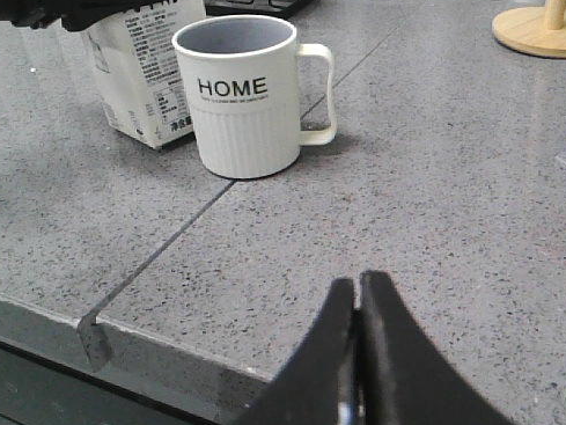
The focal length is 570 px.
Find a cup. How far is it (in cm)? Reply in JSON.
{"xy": [237, 60], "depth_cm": 35.7}
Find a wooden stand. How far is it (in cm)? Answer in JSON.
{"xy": [551, 31], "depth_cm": 61.8}
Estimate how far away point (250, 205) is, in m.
0.38
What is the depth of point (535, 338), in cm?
28.5
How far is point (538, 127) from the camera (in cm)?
46.7
